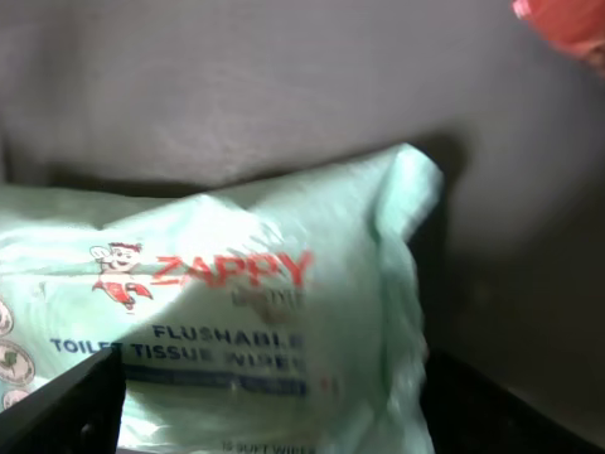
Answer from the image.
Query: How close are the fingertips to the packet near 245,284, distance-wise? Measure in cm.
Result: 2.9 centimeters
